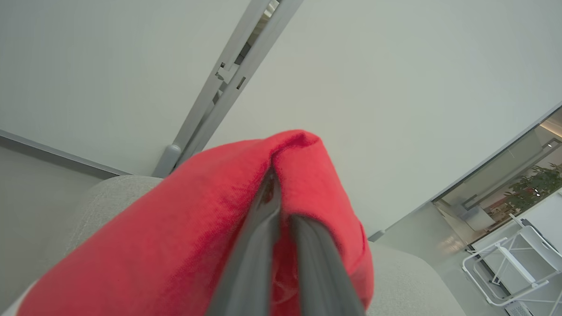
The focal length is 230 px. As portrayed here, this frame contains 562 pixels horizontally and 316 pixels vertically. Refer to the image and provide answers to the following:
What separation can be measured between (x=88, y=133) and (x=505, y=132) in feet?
4.116

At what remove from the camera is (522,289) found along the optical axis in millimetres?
2393

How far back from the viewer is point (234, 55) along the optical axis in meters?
0.519

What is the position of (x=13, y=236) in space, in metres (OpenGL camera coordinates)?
(-0.558, -0.162, -0.442)

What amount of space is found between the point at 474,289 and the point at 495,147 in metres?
2.502

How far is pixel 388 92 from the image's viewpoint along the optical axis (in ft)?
2.066

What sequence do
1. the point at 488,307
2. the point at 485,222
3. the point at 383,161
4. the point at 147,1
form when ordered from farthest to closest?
the point at 485,222 > the point at 488,307 > the point at 383,161 > the point at 147,1

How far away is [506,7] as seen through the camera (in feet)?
1.800

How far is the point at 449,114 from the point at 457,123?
5.5 centimetres

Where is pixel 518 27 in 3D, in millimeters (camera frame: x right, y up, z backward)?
(584, 322, -581)

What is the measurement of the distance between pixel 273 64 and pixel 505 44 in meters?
0.597

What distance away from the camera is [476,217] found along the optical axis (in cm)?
340.7

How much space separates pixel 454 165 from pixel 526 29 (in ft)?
1.403

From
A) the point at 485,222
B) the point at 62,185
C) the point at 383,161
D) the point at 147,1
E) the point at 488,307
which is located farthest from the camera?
the point at 485,222

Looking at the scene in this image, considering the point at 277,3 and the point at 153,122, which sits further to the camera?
the point at 153,122

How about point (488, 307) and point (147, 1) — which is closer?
point (147, 1)

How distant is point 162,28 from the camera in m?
0.469

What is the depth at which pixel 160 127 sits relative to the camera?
1.942 feet

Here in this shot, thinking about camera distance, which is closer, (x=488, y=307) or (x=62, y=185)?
(x=62, y=185)

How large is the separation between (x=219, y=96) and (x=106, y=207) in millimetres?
349

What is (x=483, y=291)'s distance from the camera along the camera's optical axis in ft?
8.032

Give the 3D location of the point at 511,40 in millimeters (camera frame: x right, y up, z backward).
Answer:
(583, 298, -599)

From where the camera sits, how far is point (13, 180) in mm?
513
